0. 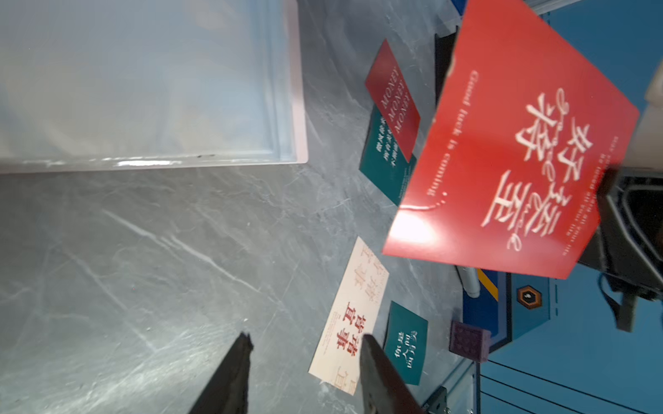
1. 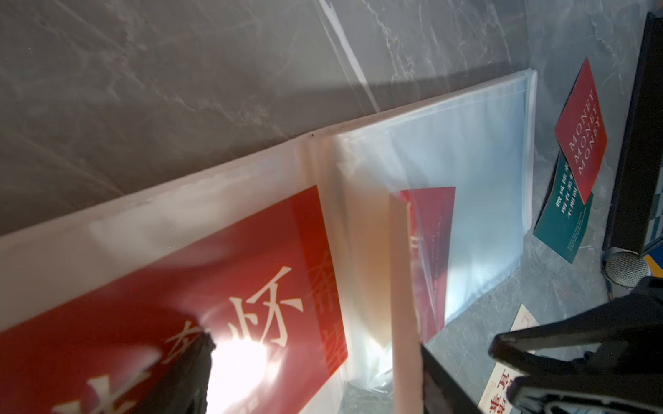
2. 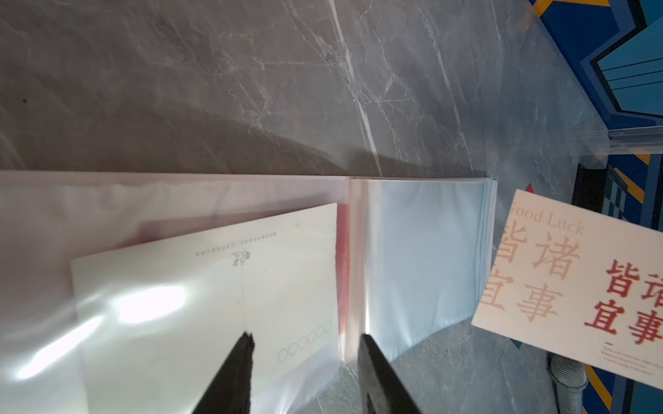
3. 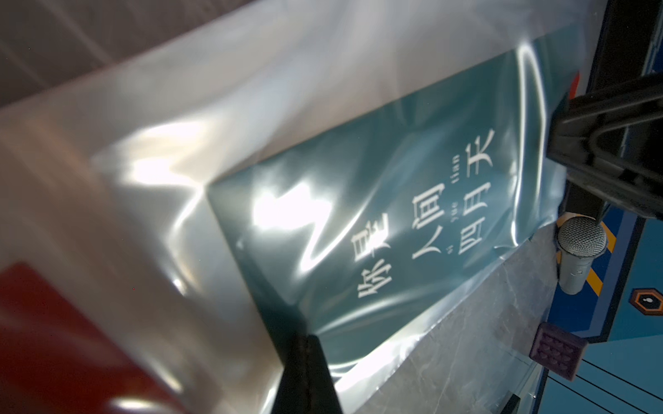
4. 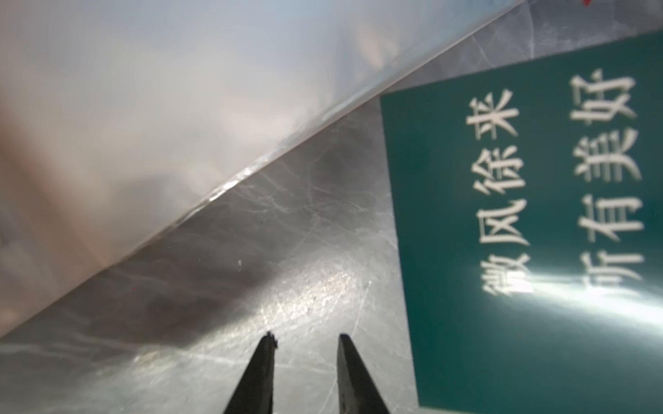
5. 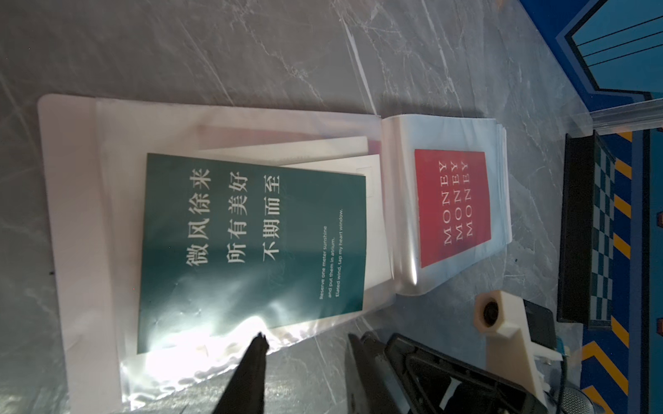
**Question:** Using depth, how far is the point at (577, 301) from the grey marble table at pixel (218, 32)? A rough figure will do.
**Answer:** 627 mm.

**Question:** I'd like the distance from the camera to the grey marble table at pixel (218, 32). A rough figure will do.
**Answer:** 159 mm.

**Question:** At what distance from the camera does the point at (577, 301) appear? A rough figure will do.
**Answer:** 503 mm.

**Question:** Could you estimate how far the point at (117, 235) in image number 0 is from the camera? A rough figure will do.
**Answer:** 150 mm.

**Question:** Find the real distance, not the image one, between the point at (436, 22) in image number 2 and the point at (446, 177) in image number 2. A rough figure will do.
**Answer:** 144 mm.

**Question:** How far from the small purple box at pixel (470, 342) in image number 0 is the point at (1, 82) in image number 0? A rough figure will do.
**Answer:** 672 mm.

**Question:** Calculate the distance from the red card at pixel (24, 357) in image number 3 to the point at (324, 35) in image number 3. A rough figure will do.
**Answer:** 90 mm.

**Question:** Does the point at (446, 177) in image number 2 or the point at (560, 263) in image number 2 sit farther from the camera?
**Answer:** The point at (446, 177) in image number 2.

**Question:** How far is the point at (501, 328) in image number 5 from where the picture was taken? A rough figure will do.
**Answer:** 233 mm.

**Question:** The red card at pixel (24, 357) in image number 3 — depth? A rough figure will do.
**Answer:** 52 mm.

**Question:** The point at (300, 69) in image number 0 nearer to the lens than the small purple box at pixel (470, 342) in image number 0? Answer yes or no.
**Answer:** Yes.

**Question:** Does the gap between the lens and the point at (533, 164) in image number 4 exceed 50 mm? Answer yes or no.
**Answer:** Yes.

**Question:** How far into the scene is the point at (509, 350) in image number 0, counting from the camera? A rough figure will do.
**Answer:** 675 mm.

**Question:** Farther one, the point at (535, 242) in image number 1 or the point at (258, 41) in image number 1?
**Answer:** The point at (535, 242) in image number 1.

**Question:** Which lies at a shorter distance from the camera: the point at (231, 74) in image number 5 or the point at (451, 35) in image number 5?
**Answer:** The point at (231, 74) in image number 5.

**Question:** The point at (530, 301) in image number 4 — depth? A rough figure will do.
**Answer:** 78 mm.

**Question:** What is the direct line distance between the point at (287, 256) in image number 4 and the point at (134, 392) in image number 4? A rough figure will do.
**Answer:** 73 mm.

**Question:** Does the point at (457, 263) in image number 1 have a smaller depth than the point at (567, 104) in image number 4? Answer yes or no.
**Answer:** No.

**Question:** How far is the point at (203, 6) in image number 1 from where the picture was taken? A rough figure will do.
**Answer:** 103 mm.

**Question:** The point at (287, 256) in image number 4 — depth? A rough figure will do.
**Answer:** 122 mm.

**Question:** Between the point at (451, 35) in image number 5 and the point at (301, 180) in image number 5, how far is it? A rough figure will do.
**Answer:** 263 mm.

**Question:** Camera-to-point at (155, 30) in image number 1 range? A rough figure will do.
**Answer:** 95 mm.

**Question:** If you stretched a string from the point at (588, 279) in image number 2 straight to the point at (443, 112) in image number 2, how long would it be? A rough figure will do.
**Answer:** 173 mm.

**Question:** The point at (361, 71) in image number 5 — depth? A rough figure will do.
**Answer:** 231 mm.

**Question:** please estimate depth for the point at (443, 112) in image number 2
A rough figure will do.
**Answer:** 295 mm.

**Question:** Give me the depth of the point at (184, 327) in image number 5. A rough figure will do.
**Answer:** 141 mm.

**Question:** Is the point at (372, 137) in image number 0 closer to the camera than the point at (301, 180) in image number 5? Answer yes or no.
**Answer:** No.

